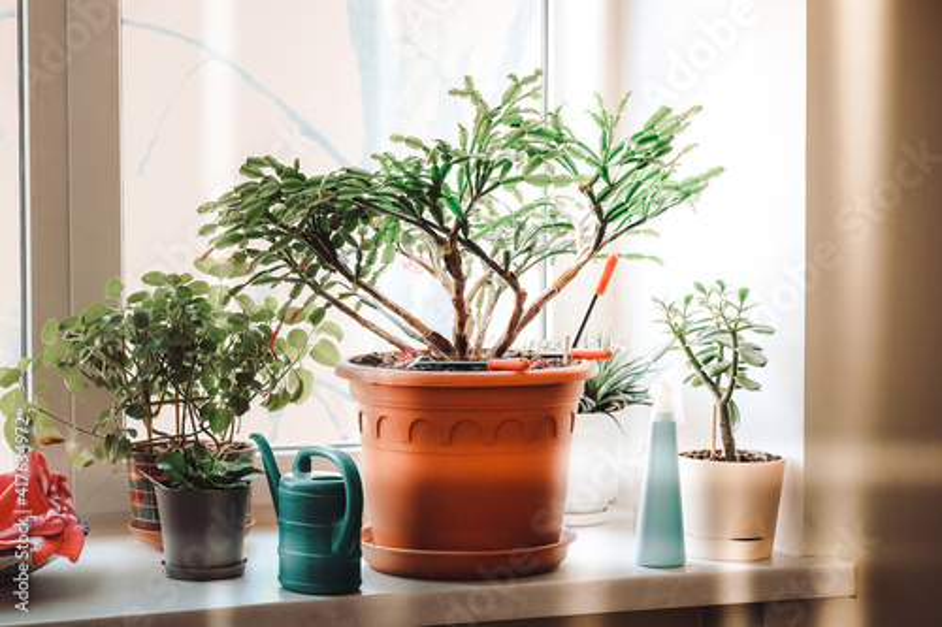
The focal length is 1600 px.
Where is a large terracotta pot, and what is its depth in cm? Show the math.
Pixel: (466, 454)
Endpoints: (364, 458), (568, 450)
Apparent size = √((568 - 364)² + (458 - 450)²) = 204 px
Physical size ≈ 23.3 cm
Depth = focal length × physical size / apparent size = 1600 × 23.3 / 204 = 182.7 cm
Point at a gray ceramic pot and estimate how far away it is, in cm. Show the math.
Pixel: (204, 531)
Endpoints: (200, 490), (208, 578)
Apparent size = √((208 - 200)² + (578 - 490)²) = 88 px
Physical size ≈ 10.1 cm
Depth = focal length × physical size / apparent size = 1600 × 10.1 / 88 = 183.6 cm
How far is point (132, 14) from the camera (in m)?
2.060
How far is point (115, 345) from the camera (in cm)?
188.3
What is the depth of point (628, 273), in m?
2.225
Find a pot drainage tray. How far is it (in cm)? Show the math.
Pixel: (466, 560)
Endpoints: (366, 560), (564, 558)
Apparent size = √((564 - 366)² + (560 - 558)²) = 198 px
Physical size ≈ 22.7 cm
Depth = focal length × physical size / apparent size = 1600 × 22.7 / 198 = 183.4 cm
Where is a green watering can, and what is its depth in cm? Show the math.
Pixel: (317, 522)
Endpoints: (304, 449), (330, 594)
Apparent size = √((330 - 304)² + (594 - 449)²) = 147 px
Physical size ≈ 16.4 cm
Depth = focal length × physical size / apparent size = 1600 × 16.4 / 147 = 178.5 cm
